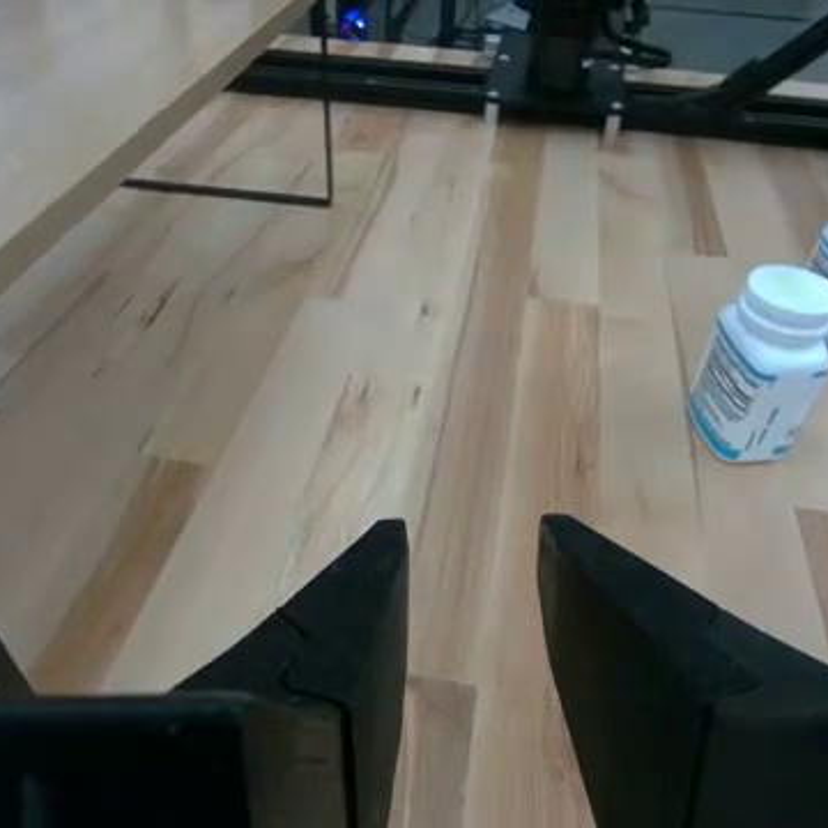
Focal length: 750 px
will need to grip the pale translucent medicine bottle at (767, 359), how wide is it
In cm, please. 5.1 centimetres
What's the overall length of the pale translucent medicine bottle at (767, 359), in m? 0.092 metres
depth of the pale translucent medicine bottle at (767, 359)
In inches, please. 12.6 inches
